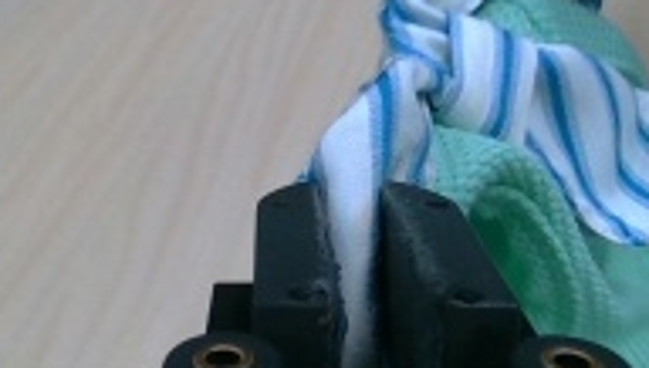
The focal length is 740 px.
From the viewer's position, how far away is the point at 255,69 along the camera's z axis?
36.6cm

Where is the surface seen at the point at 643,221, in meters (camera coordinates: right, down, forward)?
(0.061, 0.007, 0.143)

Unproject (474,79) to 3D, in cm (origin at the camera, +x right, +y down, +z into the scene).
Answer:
(2.6, -1.8, 12.8)

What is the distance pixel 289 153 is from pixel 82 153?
0.106 meters

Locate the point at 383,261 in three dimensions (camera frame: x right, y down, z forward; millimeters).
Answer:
(8, 10, 98)

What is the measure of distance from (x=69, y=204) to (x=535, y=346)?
0.291m

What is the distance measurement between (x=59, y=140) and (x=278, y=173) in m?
0.124

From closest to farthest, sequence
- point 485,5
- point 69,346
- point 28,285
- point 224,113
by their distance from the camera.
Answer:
1. point 485,5
2. point 69,346
3. point 28,285
4. point 224,113

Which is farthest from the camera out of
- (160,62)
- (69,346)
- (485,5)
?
(160,62)

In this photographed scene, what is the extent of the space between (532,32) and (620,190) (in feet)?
0.123

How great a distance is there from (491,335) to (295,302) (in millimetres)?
20

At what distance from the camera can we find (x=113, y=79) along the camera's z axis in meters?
0.386

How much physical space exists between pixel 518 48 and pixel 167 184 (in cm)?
21.6

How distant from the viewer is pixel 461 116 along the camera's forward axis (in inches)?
5.09

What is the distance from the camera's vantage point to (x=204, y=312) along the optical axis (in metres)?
0.274

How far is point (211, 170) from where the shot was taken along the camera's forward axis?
1.065ft

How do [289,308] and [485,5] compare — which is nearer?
[289,308]

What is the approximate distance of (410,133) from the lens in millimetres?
113

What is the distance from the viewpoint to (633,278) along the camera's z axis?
0.241m

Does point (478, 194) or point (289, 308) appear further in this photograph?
point (478, 194)

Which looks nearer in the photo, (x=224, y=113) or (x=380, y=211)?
(x=380, y=211)

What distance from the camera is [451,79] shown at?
12.8 centimetres

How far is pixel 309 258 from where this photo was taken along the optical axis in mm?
85
